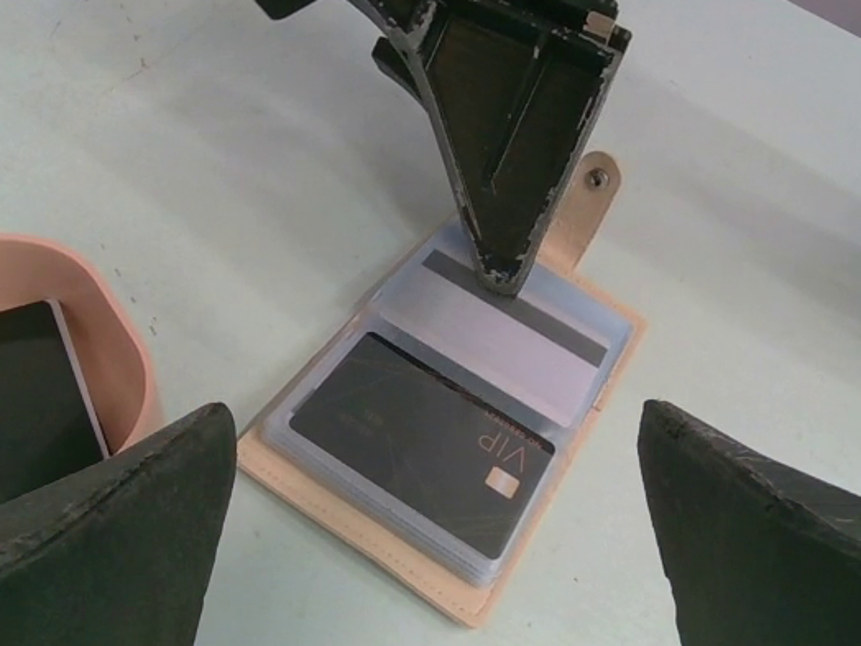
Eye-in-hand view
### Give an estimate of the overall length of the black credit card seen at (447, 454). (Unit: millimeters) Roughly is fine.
around 86 mm

